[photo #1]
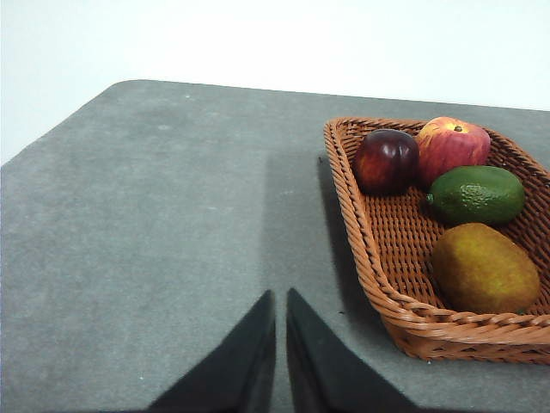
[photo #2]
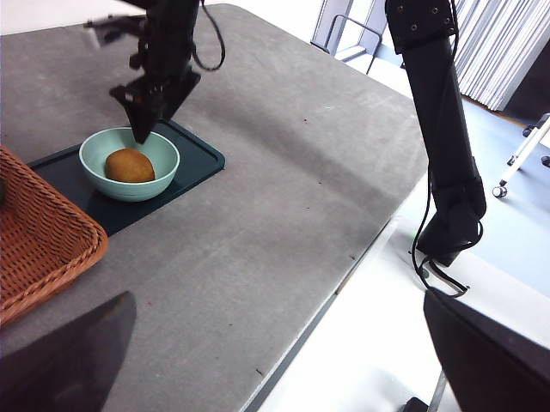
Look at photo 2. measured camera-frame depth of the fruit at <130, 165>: 51 centimetres.
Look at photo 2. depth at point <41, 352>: 9 centimetres.
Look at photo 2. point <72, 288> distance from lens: 42 centimetres.
